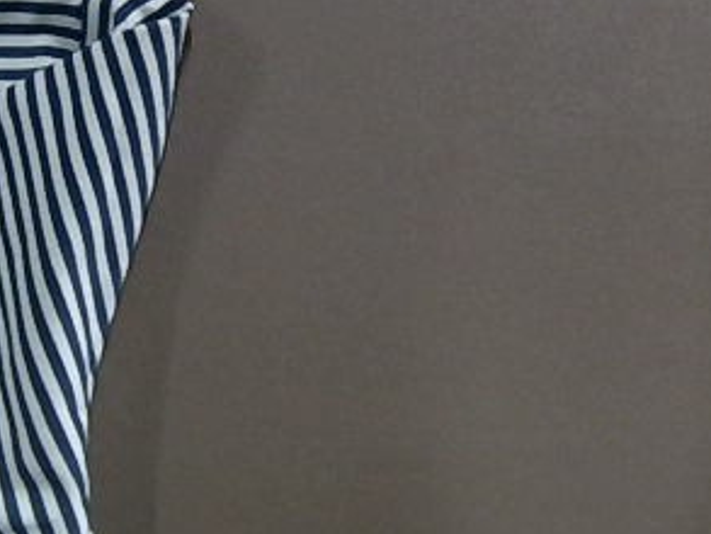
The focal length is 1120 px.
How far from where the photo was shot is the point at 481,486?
0.284 metres

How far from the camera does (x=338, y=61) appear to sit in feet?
0.961

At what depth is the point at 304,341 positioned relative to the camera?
0.289 meters

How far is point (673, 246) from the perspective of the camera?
285mm

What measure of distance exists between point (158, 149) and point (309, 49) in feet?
0.156

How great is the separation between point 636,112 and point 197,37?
4.56 inches

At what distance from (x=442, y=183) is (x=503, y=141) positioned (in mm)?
19

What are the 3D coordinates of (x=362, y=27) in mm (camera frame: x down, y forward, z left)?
(-63, 293, -2)

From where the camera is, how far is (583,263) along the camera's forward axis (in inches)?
11.27

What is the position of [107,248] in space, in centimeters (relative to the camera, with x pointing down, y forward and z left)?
(-0.5, 28.3, 6.3)

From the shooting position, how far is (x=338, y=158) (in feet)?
0.956

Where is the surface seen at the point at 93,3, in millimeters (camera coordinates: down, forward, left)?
(-68, 282, 67)

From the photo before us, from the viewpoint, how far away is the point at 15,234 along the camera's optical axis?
0.926 ft

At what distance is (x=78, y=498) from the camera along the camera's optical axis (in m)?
0.276

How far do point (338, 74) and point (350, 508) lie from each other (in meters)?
0.111

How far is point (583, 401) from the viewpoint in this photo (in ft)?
0.933

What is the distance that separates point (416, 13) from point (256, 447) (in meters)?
0.120

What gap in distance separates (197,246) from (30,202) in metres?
0.044
